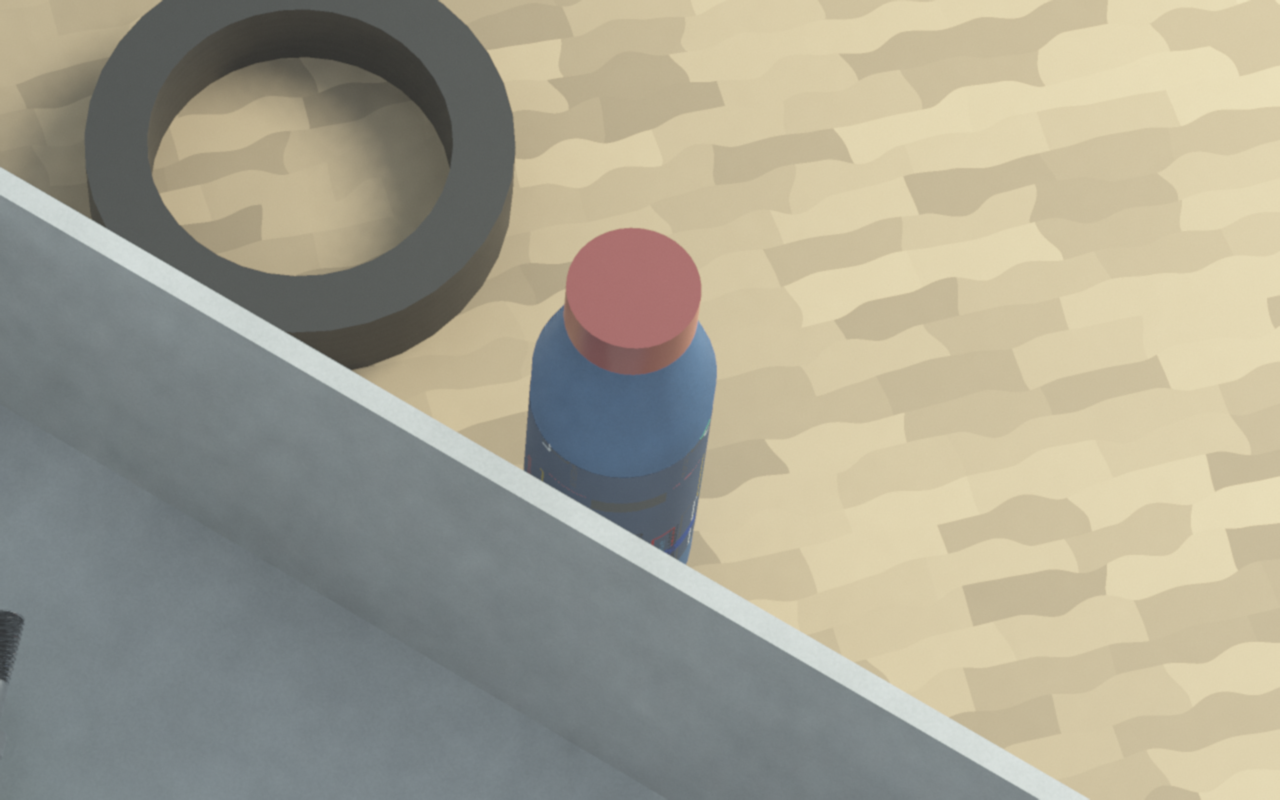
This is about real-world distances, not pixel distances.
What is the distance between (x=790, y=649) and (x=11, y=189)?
8.03 inches

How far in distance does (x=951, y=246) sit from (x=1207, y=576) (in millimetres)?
109

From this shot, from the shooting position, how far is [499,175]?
46.14 inches

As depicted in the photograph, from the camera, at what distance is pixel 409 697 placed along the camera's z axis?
113.2cm

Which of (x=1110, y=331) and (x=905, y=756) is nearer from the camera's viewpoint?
(x=905, y=756)

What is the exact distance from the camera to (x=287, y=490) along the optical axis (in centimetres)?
110.0

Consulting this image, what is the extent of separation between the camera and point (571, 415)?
3.485 feet

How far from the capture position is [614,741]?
3.650 feet

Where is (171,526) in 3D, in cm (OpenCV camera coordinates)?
(-11.4, 3.1, 114.8)

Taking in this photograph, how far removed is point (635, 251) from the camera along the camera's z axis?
104.3 centimetres

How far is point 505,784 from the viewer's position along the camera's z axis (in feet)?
3.69

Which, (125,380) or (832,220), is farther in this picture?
(832,220)

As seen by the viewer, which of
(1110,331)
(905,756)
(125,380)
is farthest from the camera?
(1110,331)

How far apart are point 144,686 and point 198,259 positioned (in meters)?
0.11

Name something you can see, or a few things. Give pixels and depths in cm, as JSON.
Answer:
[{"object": "bottle", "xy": [626, 388], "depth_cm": 105.0}]

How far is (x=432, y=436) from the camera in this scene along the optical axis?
40.66 inches

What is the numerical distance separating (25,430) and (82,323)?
77 millimetres

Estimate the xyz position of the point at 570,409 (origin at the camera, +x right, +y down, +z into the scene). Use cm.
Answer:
(-1.6, 0.2, 106.1)
